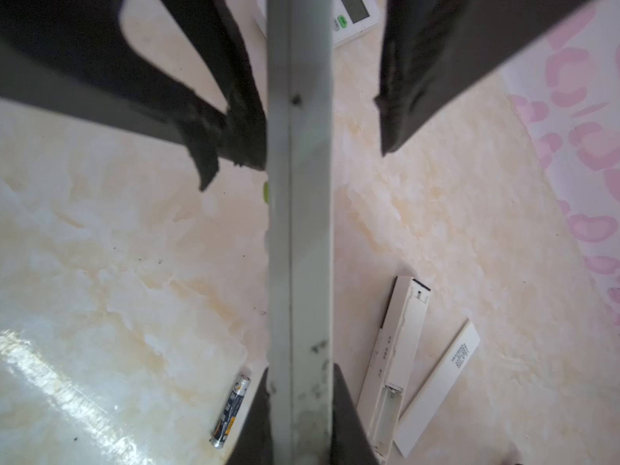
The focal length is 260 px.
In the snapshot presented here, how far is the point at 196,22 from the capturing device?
69mm

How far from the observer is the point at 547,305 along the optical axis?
1.315ft

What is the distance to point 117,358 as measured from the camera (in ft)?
0.511

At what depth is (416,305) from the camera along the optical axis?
0.811 feet

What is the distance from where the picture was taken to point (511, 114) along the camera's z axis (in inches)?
15.96

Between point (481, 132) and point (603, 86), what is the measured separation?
0.571 feet

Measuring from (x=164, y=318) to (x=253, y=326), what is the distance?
62 mm

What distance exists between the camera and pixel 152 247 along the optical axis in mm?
170

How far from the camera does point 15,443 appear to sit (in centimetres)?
13.2

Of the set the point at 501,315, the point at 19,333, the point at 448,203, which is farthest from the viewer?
the point at 501,315

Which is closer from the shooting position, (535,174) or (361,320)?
(361,320)

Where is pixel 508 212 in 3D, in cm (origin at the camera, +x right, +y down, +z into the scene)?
(27.6, -2.6, 37.7)

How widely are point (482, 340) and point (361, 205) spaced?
0.733 ft

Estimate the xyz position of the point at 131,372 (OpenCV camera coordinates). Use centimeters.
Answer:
(-11.3, 8.3, 15.9)

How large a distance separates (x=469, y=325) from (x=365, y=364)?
5.76 inches

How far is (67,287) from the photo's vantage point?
0.485 feet

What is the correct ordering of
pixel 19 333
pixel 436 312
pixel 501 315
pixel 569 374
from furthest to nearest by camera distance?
1. pixel 569 374
2. pixel 501 315
3. pixel 436 312
4. pixel 19 333

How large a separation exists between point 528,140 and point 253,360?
0.497 m

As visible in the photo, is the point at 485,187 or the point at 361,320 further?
the point at 485,187

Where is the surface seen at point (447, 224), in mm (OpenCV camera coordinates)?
(160, -9, 314)

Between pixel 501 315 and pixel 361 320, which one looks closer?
pixel 361 320

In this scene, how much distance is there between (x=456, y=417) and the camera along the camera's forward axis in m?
0.290

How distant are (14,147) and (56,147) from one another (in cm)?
1.9
